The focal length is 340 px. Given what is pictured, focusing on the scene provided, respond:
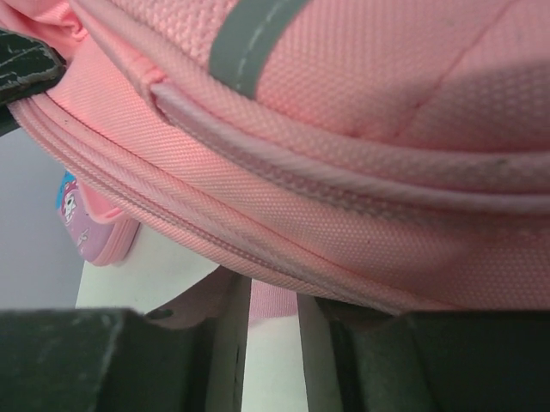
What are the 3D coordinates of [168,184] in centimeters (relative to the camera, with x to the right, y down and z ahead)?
(-2.6, -0.6, 8.3)

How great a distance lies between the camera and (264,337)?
8.29 inches

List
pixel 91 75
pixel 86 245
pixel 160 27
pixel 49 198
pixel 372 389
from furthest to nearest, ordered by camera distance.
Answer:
pixel 49 198 > pixel 86 245 > pixel 91 75 > pixel 160 27 > pixel 372 389

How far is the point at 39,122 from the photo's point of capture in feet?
0.331

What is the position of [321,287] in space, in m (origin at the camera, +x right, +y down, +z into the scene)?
(0.011, 0.018, 0.076)

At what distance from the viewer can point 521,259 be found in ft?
0.196

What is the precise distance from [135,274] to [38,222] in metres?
0.256

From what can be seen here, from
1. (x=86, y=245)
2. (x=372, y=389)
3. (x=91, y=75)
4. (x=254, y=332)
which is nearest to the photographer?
(x=372, y=389)

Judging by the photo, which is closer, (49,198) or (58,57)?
(58,57)

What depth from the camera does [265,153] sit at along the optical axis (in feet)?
0.223

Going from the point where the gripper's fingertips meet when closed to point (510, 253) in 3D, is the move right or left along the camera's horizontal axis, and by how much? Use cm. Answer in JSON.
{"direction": "right", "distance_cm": 4.5}

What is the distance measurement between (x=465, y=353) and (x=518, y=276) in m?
0.041

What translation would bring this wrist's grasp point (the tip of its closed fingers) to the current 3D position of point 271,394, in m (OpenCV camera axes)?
(0.000, 0.092, 0.045)

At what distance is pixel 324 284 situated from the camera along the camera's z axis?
7.5cm

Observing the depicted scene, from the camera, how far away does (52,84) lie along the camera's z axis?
0.334 feet

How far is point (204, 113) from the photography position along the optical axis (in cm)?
6.8

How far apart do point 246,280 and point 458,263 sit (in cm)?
7.1

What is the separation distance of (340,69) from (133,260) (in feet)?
1.185

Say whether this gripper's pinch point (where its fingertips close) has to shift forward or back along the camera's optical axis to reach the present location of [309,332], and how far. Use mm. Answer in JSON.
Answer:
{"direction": "back", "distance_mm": 58}

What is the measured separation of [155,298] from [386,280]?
0.942 feet

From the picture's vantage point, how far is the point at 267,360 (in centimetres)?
20.4

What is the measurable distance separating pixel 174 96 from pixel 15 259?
54.0 cm

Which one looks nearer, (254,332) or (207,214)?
(207,214)

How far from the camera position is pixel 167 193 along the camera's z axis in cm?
8.3

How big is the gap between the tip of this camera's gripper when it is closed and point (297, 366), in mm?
83

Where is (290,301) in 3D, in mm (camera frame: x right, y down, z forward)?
(10, 57, 202)

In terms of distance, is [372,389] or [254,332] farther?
[254,332]
